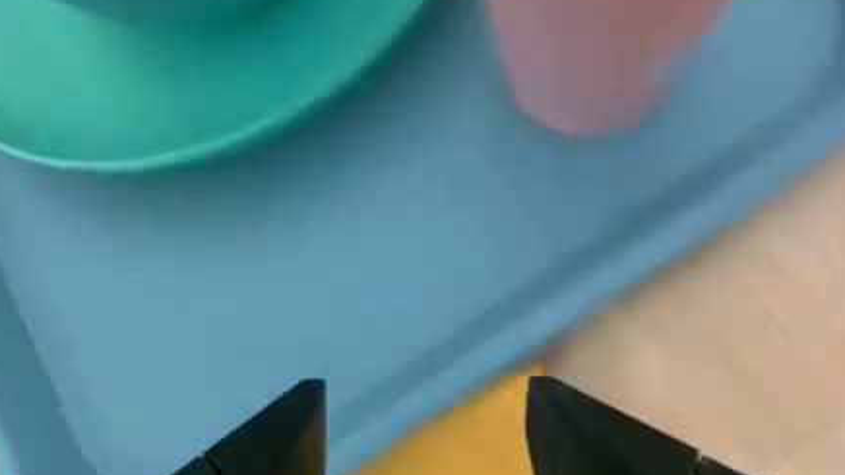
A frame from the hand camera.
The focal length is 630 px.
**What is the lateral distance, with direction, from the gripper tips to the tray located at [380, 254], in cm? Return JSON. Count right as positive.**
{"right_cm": -0.5}

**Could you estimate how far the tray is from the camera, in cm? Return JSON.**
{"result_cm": 22.7}

